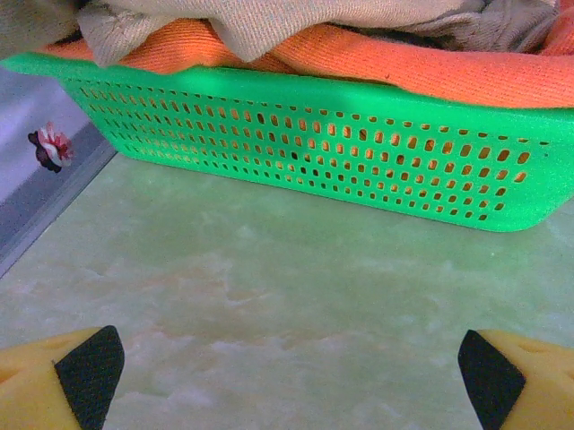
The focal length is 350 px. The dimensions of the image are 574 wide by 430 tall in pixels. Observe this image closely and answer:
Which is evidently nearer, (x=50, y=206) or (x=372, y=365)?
(x=372, y=365)

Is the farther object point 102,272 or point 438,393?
point 102,272

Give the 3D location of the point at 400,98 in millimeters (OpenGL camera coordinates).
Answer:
(39, 40, -122)

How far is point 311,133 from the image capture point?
0.559ft

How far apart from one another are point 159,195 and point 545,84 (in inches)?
8.62

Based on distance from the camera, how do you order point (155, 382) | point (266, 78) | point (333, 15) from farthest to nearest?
point (155, 382) > point (266, 78) > point (333, 15)

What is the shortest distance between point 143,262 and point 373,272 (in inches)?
5.21

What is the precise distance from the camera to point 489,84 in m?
0.107

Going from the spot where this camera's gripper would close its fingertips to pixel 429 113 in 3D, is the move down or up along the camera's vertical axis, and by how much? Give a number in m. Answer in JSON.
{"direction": "up", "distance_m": 0.065}

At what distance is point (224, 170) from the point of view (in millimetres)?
236

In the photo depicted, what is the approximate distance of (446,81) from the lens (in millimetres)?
110

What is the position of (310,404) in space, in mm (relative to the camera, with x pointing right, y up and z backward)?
(10, -81, -149)

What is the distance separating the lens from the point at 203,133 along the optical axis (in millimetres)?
201

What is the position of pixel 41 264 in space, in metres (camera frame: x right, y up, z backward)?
(-0.149, -0.030, -0.211)

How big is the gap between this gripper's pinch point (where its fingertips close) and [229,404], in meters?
0.081

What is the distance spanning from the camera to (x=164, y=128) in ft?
0.691

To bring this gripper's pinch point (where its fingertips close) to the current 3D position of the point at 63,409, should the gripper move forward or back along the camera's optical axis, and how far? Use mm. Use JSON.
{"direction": "back", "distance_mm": 19}

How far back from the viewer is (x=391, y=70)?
116mm

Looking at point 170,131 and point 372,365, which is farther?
point 170,131

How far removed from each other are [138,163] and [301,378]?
0.657ft

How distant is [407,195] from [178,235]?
0.137 m

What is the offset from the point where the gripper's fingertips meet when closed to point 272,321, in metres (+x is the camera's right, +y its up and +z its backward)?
(-0.008, -0.023, -0.080)

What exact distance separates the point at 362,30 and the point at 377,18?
1.0cm

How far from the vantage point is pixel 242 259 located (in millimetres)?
202

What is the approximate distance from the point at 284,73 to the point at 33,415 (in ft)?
0.417

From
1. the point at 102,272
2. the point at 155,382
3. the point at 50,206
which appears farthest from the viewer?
the point at 50,206

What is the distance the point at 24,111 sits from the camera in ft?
0.932
